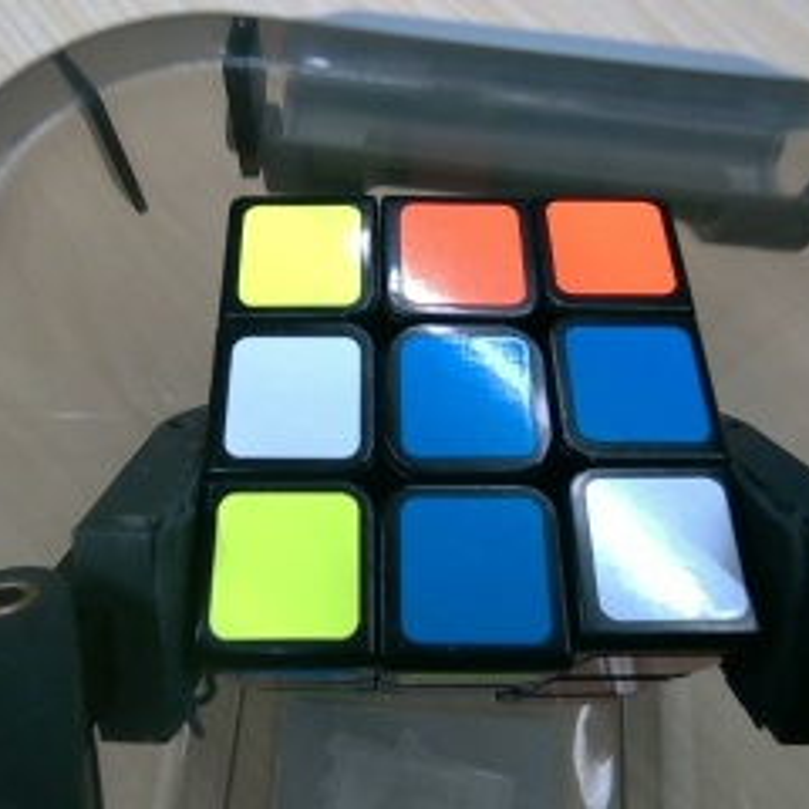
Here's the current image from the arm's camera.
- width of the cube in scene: 1.6 cm
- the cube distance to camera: 8.2 cm
